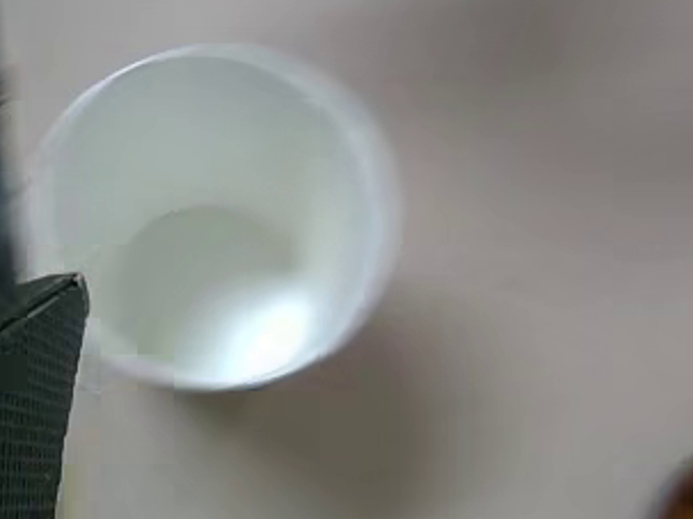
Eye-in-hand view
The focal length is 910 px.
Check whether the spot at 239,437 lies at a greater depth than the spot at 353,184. yes
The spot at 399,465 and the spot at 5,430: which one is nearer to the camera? the spot at 5,430
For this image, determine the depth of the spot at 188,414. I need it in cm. Approximately 24.7 cm.
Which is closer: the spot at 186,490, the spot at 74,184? The spot at 74,184 is in front.
